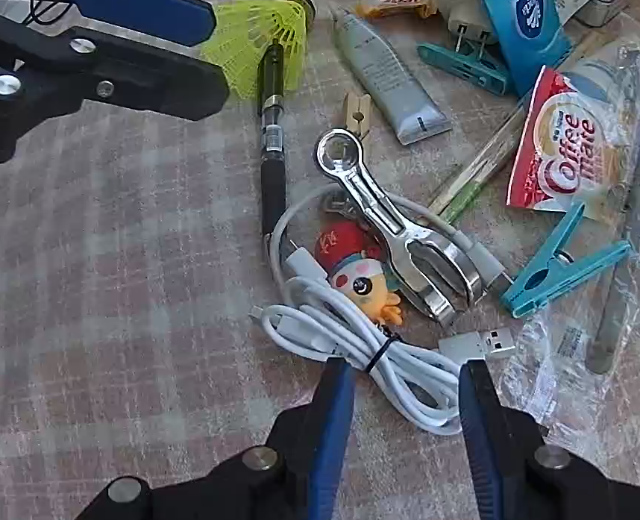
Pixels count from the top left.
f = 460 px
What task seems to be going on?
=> Picking items from a cluttered table
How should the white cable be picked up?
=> Grip the coiled bundle near its black tie and lift gently so it doesn't snag nearby items.
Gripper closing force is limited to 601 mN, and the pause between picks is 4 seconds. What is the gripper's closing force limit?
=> The closing force is limited to 601 mN.
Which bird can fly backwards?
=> The hummingbird
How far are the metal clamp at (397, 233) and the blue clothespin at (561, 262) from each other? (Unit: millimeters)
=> 65
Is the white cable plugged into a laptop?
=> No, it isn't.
